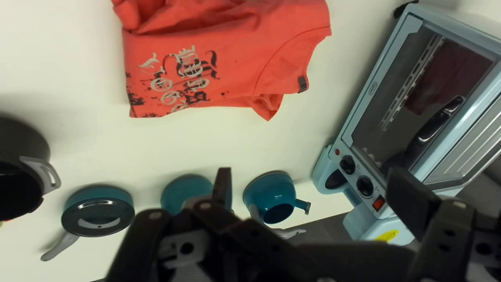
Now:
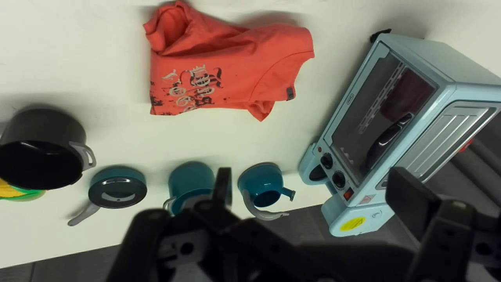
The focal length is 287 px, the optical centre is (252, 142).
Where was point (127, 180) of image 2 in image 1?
[109, 201]
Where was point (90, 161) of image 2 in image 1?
[52, 181]
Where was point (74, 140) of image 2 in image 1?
[30, 155]
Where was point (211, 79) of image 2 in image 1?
[204, 67]
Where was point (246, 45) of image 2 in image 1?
[246, 18]
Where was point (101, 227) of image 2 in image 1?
[85, 259]
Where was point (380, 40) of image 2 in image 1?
[409, 12]
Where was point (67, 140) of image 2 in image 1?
[18, 155]
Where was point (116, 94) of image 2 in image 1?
[84, 93]
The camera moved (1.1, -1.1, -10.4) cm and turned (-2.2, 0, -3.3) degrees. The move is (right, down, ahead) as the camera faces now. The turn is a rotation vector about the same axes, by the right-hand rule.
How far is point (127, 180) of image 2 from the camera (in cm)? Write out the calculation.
Same point in image 1: (109, 201)
Lens distortion: small
Without the rotation = (109, 201) rotated by (2.2, 0, 3.3) degrees = (107, 181)
Disparity in x = 107 − 127 = -20 px
Pixels from centre = 107 − 252 = -145 px
Depth = (focal length × move right − pixels from centre × move ahead) ÷ disparity = (287 × 1.1 − (-145) × (-10.4)) ÷ (-20) = (315.7 − 1508) ÷ (-20) = -1192.3 ÷ (-20) = 59.6 cm
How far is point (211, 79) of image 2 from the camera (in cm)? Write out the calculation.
Same point in image 1: (204, 67)
Lens distortion: small
Without the rotation = (204, 67) rotated by (2.2, 0, 3.3) degrees = (208, 52)
Disparity in y = 52 − 79 = -27 px
Pixels from centre = 52 − 142 = -90 px
Depth = (focal length × move down − pixels from centre × move ahead) ÷ disparity = (287 × (-1.1) − (-90) × (-10.4)) ÷ (-27) = (-315.7 − 936) ÷ (-27) = -1251.7 ÷ (-27) = 46.4 cm
